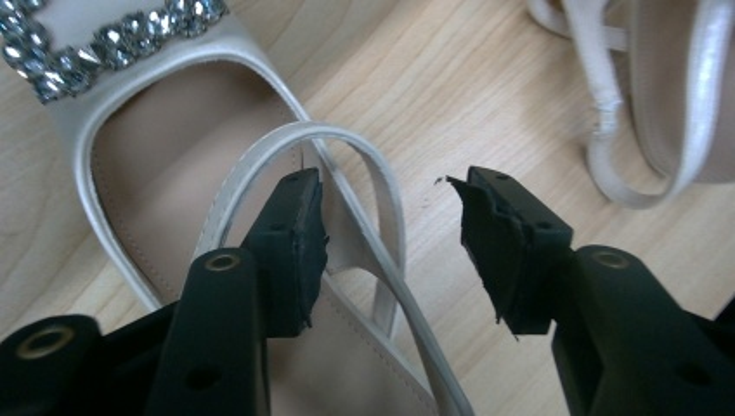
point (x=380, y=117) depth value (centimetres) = 16
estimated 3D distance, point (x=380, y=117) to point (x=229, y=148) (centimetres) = 6
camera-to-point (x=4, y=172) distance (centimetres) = 13
